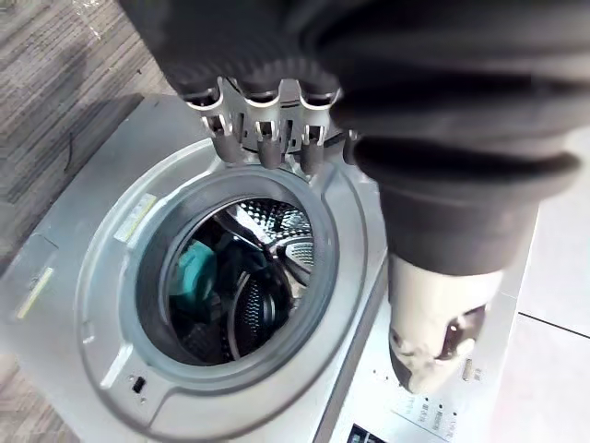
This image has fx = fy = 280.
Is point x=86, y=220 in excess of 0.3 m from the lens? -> yes
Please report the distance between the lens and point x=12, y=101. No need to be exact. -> Close to 0.46 m.
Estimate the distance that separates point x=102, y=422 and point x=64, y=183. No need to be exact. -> Around 0.46 m, point to point.
